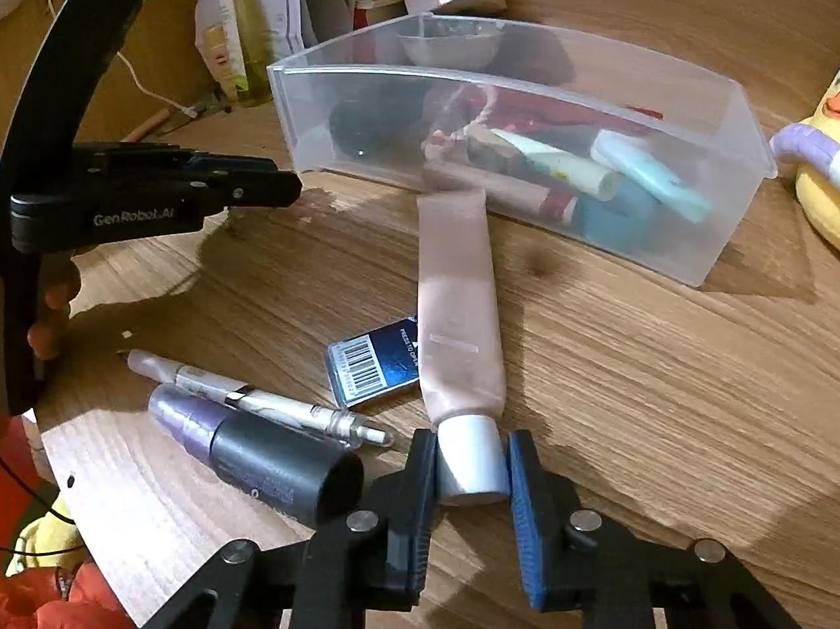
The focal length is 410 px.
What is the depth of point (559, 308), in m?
0.17
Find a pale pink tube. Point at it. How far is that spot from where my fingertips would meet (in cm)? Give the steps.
Where the fingertips would meet: pixel (471, 456), depth ≈ 12.9 cm
Pale pink tube: pixel (462, 361), depth ≈ 13.1 cm
Forward = object depth − fingertip depth = 13.1 − 12.9 = 0.2 cm
Right of the fingertips ≈ -0.3 cm
Down from the fingertips ≈ -3.1 cm
Distance = √(forward² + right² + down²) = √(0.2² + (-0.3)² + (-3.1)²) = 3.1 cm
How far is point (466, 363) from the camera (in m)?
0.13
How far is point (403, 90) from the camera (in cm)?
16.1
